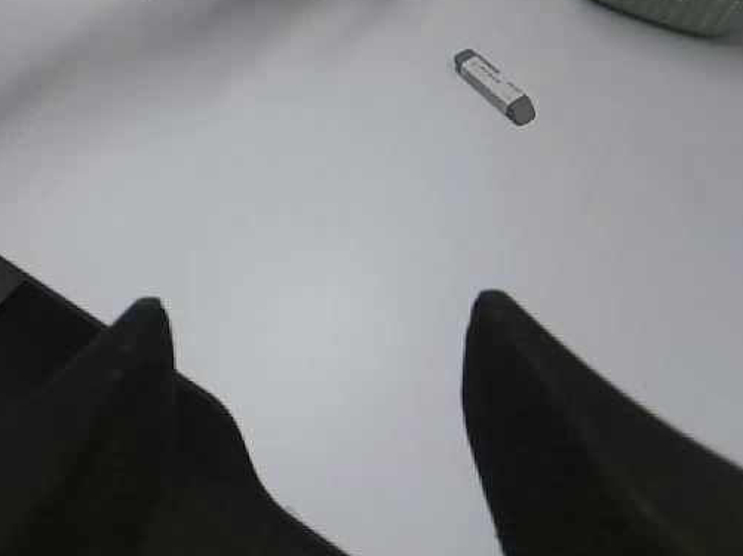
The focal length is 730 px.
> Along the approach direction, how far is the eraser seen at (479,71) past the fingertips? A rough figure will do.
36 cm
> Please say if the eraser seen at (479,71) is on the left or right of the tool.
Right
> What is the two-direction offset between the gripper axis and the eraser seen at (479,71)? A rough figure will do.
Right: 11 cm; down: 5 cm
